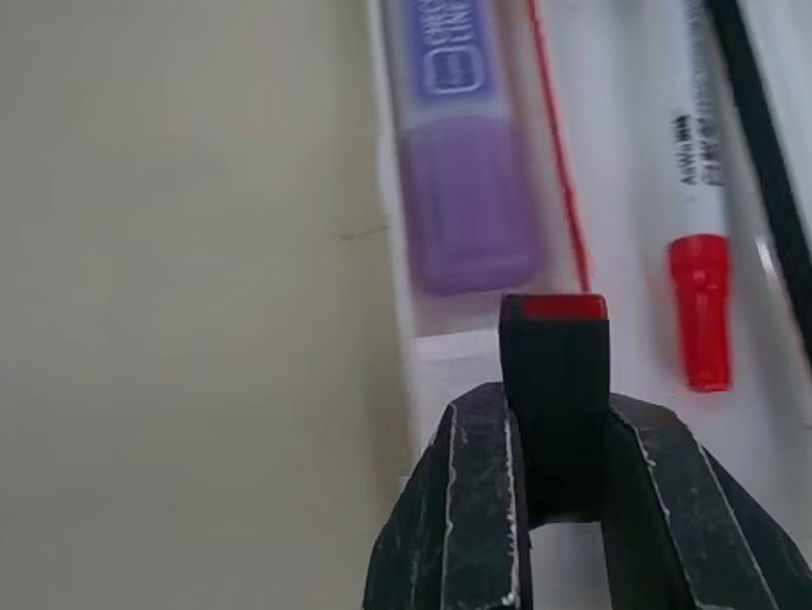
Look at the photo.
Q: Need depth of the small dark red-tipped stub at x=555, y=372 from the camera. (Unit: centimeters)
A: 8.7 cm
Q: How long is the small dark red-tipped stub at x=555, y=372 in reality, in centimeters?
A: 2.8 cm
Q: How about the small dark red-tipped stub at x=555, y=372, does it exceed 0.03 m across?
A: no
